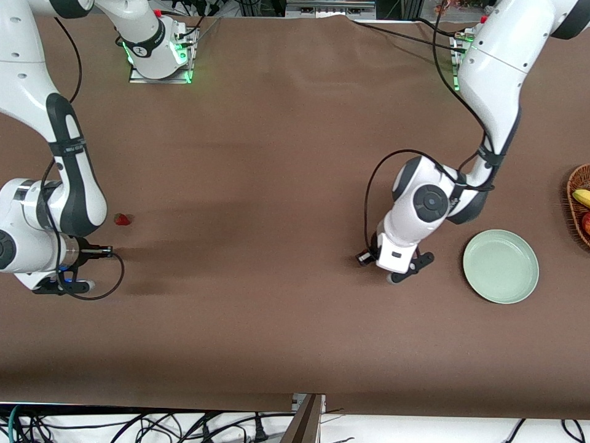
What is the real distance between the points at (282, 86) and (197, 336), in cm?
76.8
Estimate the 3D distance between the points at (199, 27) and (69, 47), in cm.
42.9
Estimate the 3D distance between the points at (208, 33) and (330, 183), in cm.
66.2
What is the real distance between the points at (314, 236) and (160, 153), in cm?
52.3
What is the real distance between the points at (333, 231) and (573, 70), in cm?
93.4
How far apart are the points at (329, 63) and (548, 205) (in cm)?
77.5
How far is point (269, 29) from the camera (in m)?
1.310
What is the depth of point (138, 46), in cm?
113.3
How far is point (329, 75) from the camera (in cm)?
125.3
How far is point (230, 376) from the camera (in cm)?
97.8
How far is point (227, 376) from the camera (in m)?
0.978
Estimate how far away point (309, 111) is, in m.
1.213
